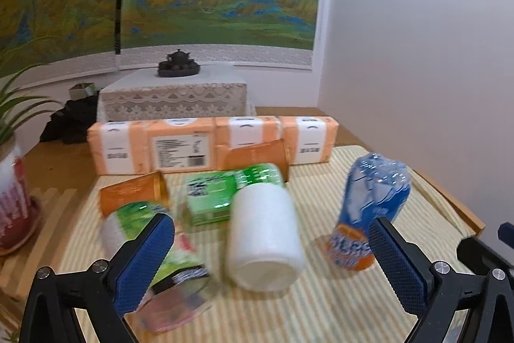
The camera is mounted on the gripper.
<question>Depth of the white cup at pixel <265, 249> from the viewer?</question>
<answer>Roughly 18.3 centimetres from the viewpoint.</answer>
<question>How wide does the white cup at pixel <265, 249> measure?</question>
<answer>Approximately 6.6 centimetres.</answer>
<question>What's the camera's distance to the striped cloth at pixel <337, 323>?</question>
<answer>Approximately 17.4 centimetres.</answer>
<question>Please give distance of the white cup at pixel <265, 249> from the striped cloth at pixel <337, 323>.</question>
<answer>About 11.2 centimetres apart.</answer>
